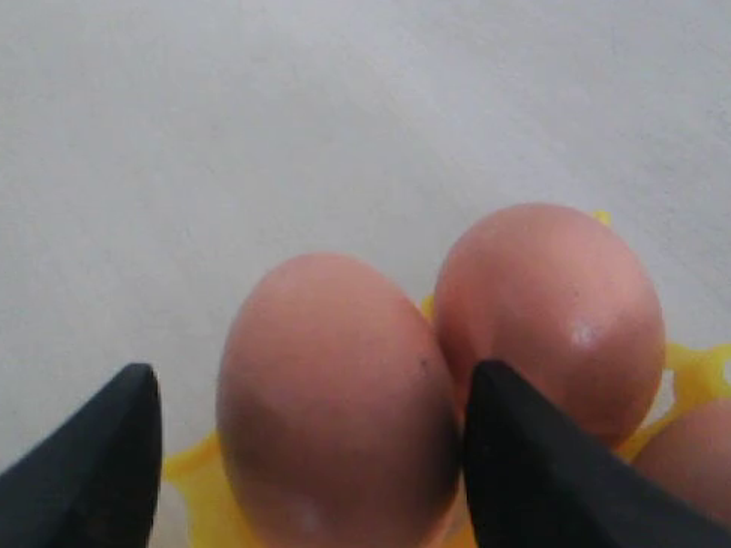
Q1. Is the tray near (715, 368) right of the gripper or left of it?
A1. right

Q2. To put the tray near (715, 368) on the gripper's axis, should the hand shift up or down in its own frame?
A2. down

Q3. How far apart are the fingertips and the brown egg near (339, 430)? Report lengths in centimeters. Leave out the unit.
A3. 2

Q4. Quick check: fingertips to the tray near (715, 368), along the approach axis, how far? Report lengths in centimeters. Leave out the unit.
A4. 6

